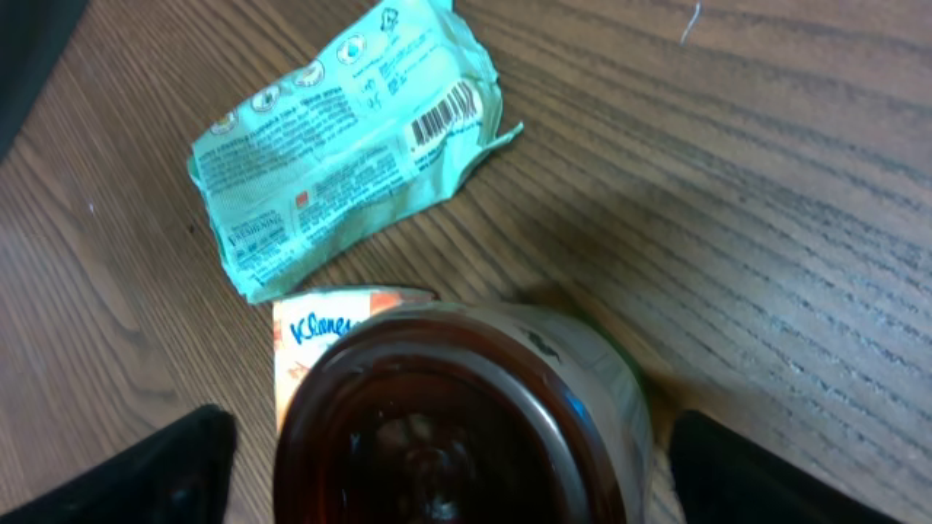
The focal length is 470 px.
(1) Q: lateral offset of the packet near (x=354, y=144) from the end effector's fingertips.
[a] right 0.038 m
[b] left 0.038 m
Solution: b
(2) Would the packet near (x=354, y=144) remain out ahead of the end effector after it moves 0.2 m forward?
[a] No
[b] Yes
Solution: a
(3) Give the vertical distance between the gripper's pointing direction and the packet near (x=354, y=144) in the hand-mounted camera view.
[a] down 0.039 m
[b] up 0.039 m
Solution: b
